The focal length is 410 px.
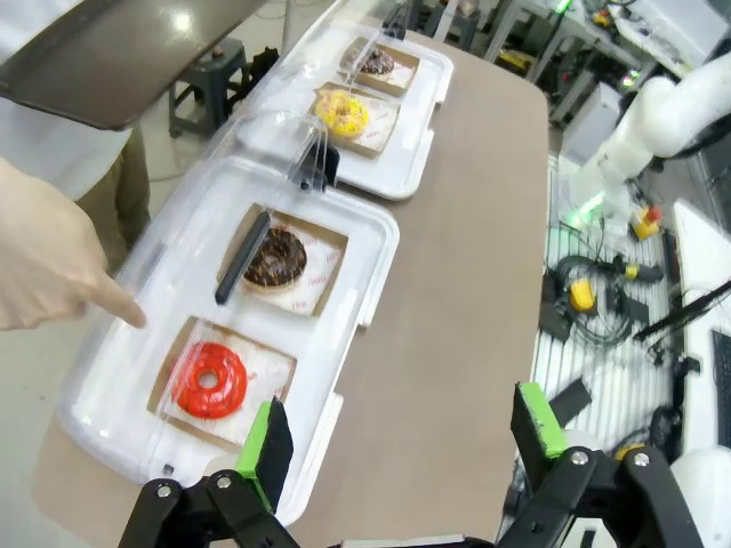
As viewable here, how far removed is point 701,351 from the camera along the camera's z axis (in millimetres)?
825

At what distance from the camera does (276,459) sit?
0.383 ft

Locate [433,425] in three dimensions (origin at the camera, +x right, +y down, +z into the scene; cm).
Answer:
(10.2, 19.1, 52.8)

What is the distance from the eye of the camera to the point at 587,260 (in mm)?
942

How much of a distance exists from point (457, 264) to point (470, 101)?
0.478 m

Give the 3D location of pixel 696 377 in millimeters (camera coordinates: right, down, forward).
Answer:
(849, 237, 774)

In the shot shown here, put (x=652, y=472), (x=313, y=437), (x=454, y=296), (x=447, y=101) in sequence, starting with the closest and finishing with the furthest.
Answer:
(x=652, y=472) < (x=313, y=437) < (x=454, y=296) < (x=447, y=101)

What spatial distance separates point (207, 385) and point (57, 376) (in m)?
1.201

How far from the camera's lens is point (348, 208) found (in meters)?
0.631

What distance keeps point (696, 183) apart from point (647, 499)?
4815mm

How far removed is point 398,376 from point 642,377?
699 millimetres

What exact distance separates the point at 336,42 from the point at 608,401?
0.914 meters

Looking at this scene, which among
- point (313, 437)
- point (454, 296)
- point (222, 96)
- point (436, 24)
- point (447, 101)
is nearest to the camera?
point (313, 437)

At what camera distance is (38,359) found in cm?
119.7

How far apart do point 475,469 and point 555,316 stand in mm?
465

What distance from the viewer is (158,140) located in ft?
6.123

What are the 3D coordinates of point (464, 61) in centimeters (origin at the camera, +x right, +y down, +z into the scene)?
(29.0, -60.3, 99.3)

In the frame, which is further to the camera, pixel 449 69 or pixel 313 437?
pixel 449 69

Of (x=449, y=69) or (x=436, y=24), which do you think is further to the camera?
(x=436, y=24)

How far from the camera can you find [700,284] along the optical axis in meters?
0.910

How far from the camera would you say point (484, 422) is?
54.4 cm

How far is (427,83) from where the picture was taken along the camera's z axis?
85.8cm
